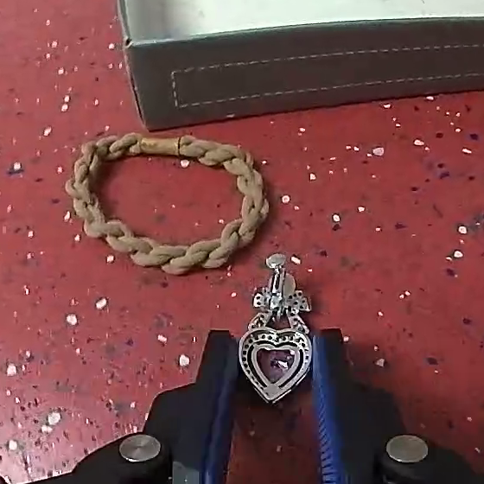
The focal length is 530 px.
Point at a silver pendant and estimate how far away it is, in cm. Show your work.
Position in the image: (272, 349)
Edges: (247, 328), (308, 328)
Size in the image = 308 − 247 = 61 px
Physical size ≈ 1.5 cm
Depth = focal length × physical size ÷ size in the image = 530 × 1.5 ÷ 61 = 13.0 cm
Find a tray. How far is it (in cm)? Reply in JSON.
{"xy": [225, 37], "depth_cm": 15.0}
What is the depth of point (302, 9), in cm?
21.5
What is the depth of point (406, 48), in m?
0.168
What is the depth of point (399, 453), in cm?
7.5
